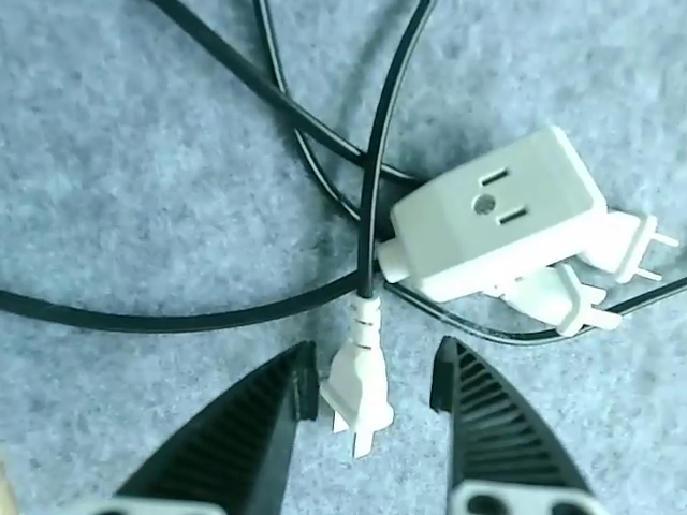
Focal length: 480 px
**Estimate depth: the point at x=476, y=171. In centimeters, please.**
12.9 cm

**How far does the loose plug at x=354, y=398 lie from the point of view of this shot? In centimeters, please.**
14.5 cm

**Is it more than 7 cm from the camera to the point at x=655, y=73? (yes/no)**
yes

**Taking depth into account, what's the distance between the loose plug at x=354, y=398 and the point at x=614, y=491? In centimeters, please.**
15.5 cm

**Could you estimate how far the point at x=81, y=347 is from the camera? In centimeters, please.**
13.6 cm

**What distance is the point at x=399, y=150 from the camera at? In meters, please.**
0.139 m

